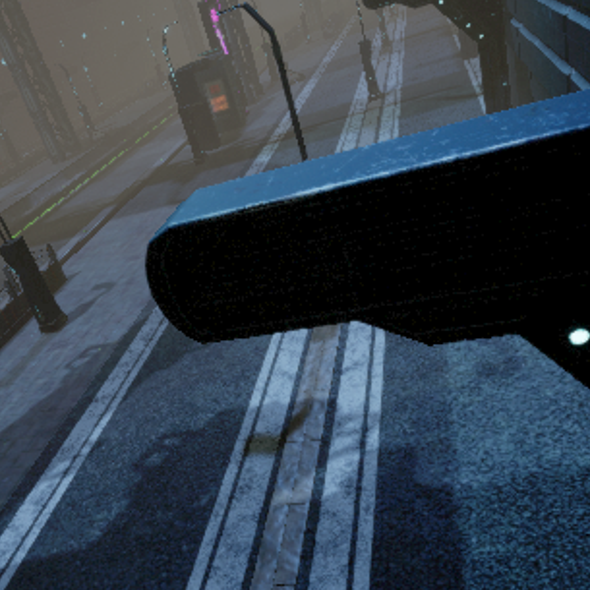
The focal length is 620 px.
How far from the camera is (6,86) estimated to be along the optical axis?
5765 centimetres

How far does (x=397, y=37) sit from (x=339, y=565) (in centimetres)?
4339

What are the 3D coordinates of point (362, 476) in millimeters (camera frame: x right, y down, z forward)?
(865, 2446, 8187)

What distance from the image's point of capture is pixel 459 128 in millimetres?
3168

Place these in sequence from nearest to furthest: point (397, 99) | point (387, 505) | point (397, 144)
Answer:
point (397, 144) < point (387, 505) < point (397, 99)

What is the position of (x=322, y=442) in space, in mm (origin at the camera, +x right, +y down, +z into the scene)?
(360, 2193, 9039)

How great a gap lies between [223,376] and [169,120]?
44.0m

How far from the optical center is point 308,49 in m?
55.7

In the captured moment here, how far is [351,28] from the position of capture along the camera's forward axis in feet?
198

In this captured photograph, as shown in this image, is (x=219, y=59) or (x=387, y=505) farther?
(x=219, y=59)

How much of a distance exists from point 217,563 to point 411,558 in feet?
7.74

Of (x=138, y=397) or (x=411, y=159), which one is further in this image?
(x=138, y=397)

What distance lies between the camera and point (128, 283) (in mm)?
17201

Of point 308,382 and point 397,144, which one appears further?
point 308,382

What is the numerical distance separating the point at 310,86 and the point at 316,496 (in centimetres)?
3342

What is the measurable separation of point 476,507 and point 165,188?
2138 cm

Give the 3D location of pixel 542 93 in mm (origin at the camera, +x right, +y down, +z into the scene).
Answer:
(5549, -4510, 15323)

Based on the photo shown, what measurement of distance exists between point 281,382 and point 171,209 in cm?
1365

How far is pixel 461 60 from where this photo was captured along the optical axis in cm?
3102

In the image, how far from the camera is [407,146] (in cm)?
316

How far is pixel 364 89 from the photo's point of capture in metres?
31.9

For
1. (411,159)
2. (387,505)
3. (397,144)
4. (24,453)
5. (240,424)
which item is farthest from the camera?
(24,453)

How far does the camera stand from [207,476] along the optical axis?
894cm
